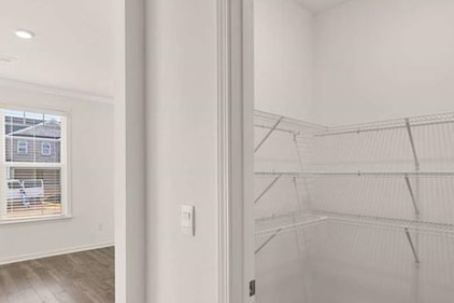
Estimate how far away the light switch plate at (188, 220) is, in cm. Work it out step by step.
Edges: (187, 204), (187, 235)
Actual size ≈ 12.1 cm
Apparent size = 235 − 204 = 31 px
Focal length ≈ 300 px
Depth = focal length × actual size / apparent size = 300 × 12.1 / 31 = 117.1 cm
